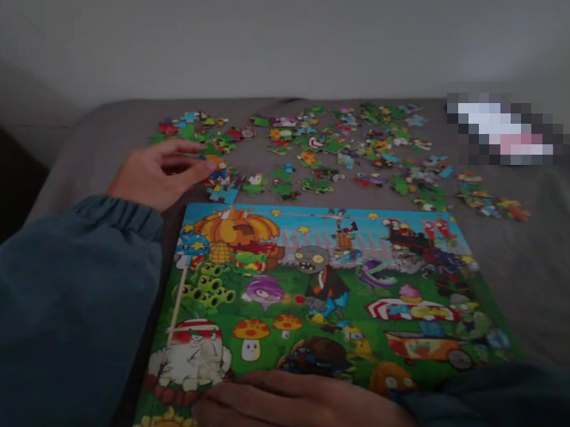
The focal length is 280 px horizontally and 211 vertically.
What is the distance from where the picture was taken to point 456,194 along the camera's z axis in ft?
1.20

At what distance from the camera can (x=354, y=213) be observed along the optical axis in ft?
1.07

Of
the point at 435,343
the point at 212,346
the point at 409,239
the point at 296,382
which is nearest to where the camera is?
the point at 296,382

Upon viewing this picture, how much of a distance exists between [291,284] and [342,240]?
0.08 meters

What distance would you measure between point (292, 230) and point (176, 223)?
0.13 meters

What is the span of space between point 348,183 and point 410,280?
6.20 inches

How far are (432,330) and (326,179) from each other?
0.22 metres

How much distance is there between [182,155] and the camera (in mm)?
273

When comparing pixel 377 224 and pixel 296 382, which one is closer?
pixel 296 382

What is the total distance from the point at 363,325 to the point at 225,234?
0.541 ft

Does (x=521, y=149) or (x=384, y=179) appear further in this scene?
(x=521, y=149)

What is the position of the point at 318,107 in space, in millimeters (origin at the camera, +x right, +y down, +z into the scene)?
(50, -222, 436)

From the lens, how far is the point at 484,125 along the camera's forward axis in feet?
1.46

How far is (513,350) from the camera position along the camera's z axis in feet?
0.84

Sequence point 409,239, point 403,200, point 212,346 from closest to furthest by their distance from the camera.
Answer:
1. point 212,346
2. point 409,239
3. point 403,200

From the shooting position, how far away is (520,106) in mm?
428

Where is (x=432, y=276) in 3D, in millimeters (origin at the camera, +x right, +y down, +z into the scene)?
(140, 81, 291)

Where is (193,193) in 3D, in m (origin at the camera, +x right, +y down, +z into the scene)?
(-0.106, -0.032, 0.308)

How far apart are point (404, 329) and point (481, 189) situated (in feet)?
0.82

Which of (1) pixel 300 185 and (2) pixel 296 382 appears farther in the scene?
(1) pixel 300 185

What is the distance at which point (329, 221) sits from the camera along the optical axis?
314 mm

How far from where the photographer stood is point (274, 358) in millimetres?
223

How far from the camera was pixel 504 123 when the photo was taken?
43.5 centimetres
